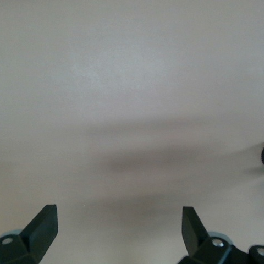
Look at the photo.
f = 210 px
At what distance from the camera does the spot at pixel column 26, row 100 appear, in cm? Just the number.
54.5
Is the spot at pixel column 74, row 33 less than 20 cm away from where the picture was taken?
no
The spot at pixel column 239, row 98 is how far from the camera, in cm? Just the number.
55.3
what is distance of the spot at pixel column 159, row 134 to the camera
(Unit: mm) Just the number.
566
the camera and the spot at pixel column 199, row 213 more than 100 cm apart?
no
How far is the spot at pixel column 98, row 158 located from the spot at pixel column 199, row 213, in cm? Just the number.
33.1
